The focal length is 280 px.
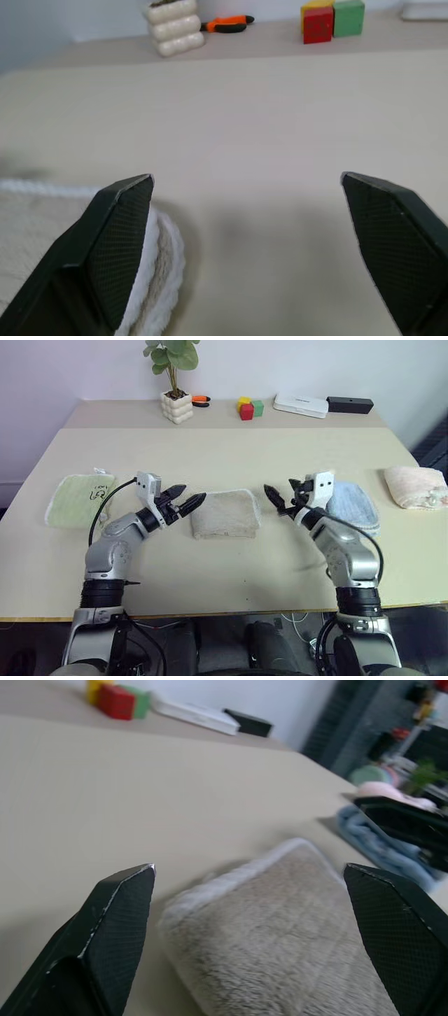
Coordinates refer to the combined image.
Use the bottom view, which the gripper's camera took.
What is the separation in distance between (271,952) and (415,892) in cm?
7.4

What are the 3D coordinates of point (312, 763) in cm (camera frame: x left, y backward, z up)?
(-23.9, -74.3, 23.2)

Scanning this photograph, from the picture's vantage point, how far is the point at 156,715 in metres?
0.549

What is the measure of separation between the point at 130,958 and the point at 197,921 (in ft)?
0.161

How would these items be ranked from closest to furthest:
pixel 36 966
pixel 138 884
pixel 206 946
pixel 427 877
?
pixel 36 966
pixel 138 884
pixel 206 946
pixel 427 877

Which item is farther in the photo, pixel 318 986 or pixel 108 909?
pixel 318 986

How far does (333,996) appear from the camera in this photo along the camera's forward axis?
12.5 cm

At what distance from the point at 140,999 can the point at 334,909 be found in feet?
0.438

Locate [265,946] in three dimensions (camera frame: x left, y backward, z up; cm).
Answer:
(-2.0, -13.0, -4.7)

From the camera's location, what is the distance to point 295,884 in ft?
0.613

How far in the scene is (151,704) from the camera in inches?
21.97

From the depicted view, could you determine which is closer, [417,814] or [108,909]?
[108,909]

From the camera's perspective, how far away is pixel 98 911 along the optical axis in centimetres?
6.4

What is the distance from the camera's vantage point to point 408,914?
0.067m

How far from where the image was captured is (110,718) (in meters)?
0.426

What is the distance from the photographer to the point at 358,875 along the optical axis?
0.296 ft

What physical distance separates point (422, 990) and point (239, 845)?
200 millimetres

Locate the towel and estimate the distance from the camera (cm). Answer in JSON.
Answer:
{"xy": [280, 940], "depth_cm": 13.8}
